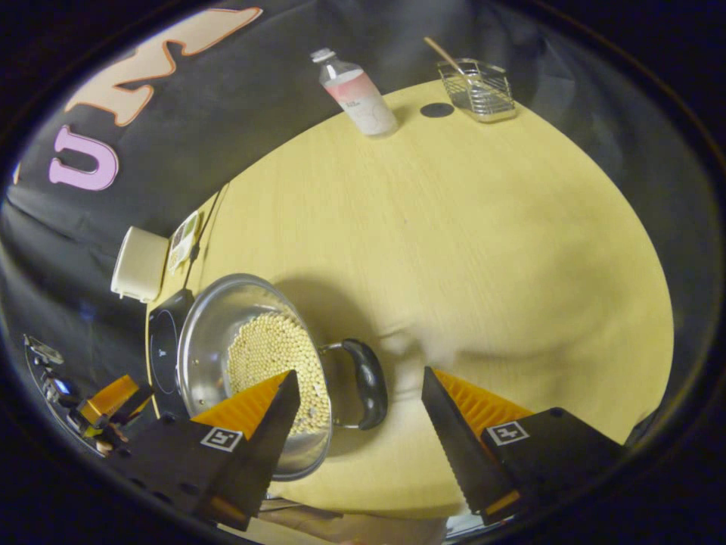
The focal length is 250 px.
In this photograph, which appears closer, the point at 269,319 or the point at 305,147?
the point at 269,319

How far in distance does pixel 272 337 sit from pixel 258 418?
21.2 cm

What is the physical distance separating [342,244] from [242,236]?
22.8 centimetres

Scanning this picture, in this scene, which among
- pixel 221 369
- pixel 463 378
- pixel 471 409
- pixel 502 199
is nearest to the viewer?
pixel 471 409

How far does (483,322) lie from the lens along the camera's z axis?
0.635 feet

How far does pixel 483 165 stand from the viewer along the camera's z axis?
9.28 inches

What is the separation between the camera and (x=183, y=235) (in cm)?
51.9

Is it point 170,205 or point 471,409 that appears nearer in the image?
point 471,409

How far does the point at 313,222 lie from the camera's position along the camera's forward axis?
326mm

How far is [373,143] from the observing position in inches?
12.91

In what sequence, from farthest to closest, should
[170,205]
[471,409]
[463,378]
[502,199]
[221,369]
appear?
[170,205]
[221,369]
[502,199]
[463,378]
[471,409]

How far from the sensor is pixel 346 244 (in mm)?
287

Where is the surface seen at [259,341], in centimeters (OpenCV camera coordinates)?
(-13.7, 10.3, 29.0)

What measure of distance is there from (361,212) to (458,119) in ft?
0.74

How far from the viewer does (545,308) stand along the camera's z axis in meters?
0.17

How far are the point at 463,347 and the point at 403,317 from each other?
0.07 meters

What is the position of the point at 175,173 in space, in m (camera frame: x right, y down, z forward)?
(-0.453, -0.279, 0.412)

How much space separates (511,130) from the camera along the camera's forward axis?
0.23 metres

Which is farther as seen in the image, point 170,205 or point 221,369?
point 170,205

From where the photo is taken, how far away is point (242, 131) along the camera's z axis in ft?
1.24

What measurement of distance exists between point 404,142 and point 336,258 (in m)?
0.21

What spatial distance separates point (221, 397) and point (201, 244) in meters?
0.40

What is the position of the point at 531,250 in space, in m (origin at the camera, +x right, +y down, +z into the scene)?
(0.160, -0.024, 0.190)
